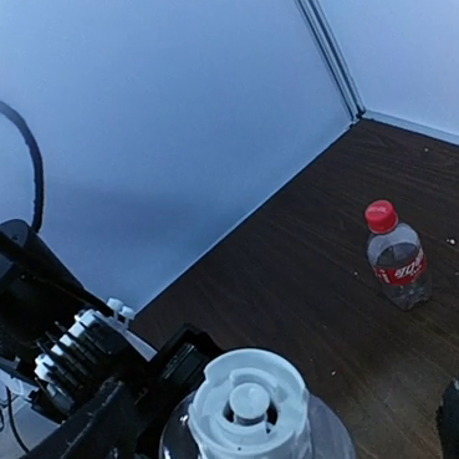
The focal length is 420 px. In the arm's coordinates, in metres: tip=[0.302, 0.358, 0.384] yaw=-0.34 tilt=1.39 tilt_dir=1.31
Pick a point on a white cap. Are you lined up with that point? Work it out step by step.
White cap: at (248, 408)
Going straight down, the gripper lands at: (288, 410)
Gap right in the image ~ -0.007 m
Gap up in the image ~ -0.001 m
Image right, in the arm's axes = (cos(yaw), sin(yaw)) = (cos(-0.34), sin(-0.34)) = (0.943, -0.333)
Image up, in the arm's axes = (-sin(yaw), cos(yaw)) = (0.333, 0.943)
Move = gap right * image right + gap up * image up = -0.007 * (0.943, -0.333) + (-0.001) * (0.333, 0.943) = (-0.007, 0.001) m
Goal = tip + move = (0.302, 0.358) + (-0.007, 0.001) = (0.295, 0.359) m
Length of the move = sqrt((-0.007)**2 + 0.001**2) = 0.007 m
Lined up (within 0.02 m)? 0.007 < 0.02, so yes
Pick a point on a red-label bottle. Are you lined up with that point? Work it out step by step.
Red-label bottle: at (398, 261)
Going straight down, the gripper lands at: (288, 410)
Gap right in the image ~ 0.019 m
Gap up in the image ~ 0.268 m
Image right, in the arm's axes = (cos(yaw), sin(yaw)) = (cos(-0.34), sin(-0.34)) = (0.943, -0.333)
Image up, in the arm's axes = (-sin(yaw), cos(yaw)) = (0.333, 0.943)
Move = gap right * image right + gap up * image up = 0.019 * (0.943, -0.333) + 0.268 * (0.333, 0.943) = (0.107, 0.246) m
Goal = tip + move = (0.302, 0.358) + (0.107, 0.246) = (0.409, 0.604) m
Length of the move = sqrt(0.107**2 + 0.246**2) = 0.268 m
Lined up (within 0.02 m)? 0.268 >= 0.02, so no
